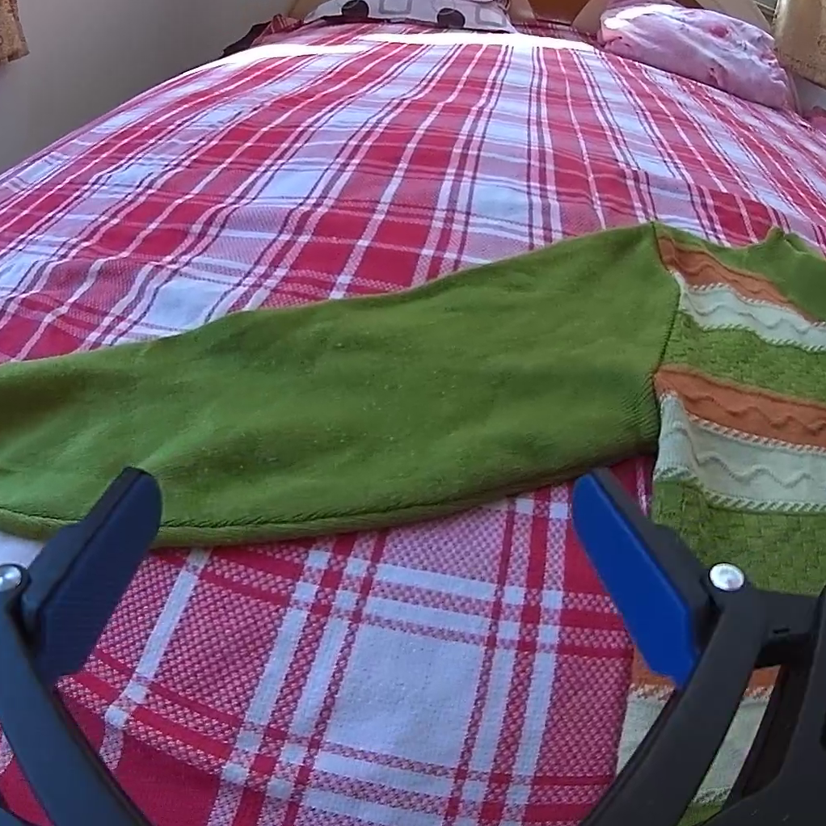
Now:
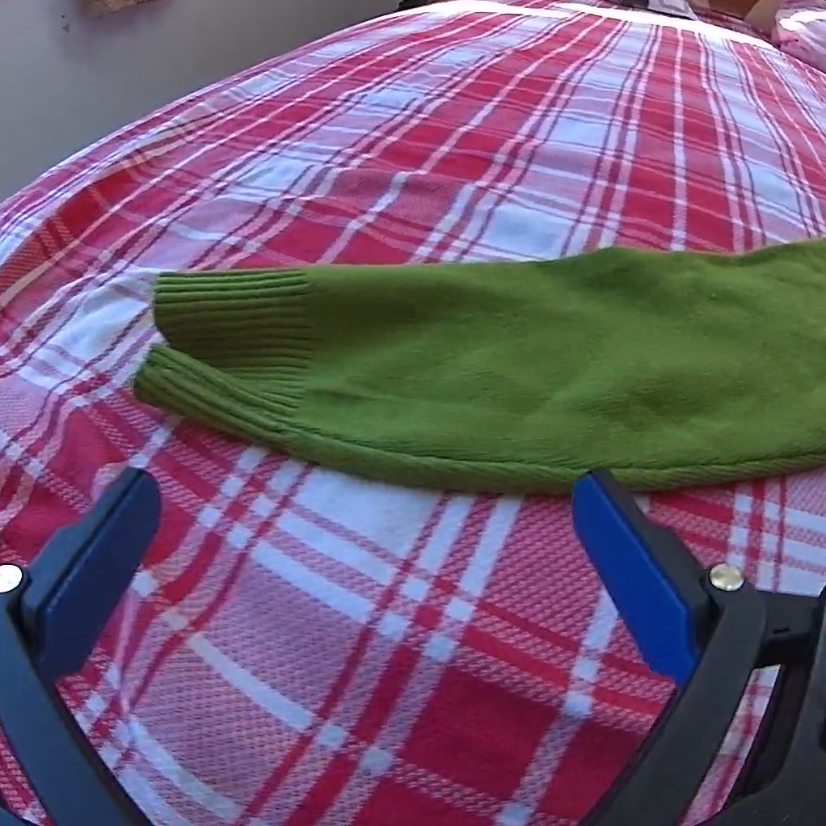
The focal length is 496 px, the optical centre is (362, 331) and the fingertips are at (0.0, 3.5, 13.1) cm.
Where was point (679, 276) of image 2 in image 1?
[304, 330]
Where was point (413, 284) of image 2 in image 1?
[56, 373]
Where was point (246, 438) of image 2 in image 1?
out of view
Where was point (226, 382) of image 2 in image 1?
out of view
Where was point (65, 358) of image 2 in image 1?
out of view
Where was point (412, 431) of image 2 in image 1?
[32, 496]
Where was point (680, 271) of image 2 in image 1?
[309, 325]
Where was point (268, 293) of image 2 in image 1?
out of view
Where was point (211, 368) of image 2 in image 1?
out of view
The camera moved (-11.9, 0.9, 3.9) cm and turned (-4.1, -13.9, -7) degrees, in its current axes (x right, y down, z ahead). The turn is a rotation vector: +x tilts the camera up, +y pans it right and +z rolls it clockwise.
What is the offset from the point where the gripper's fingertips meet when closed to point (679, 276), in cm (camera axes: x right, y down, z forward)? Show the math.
Same point in image 1: (304, 330)
Lens distortion: too large to triangulate
Depth ≈ 20.2 cm
Right of the camera ≈ 15.2 cm
Down from the camera ≈ -2.7 cm
From the fingertips = (right, down, depth) - fingertips = (15.2, -2.7, 20.2) - (0.0, 3.5, 13.1) = (15.2, -6.2, 7.1) cm
If I closed now, would that point be between the fingertips? no
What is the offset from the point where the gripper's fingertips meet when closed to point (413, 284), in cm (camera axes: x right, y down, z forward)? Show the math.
Same point in image 1: (56, 373)
Lens distortion: too large to triangulate
Depth ≈ 20.5 cm
Right of the camera = (x - centre x) · depth / focal length = (413 - 362) · 20.5 / 496 = 2.1 cm
Down from the camera = (y - centre y) · depth / focal length = (284 - 331) · 20.5 / 496 = -1.9 cm
From the fingertips = (right, down, depth) - fingertips = (2.1, -1.9, 20.5) - (0.0, 3.5, 13.1) = (2.1, -5.4, 7.4) cm
If I closed now, would that point be between the fingertips? no
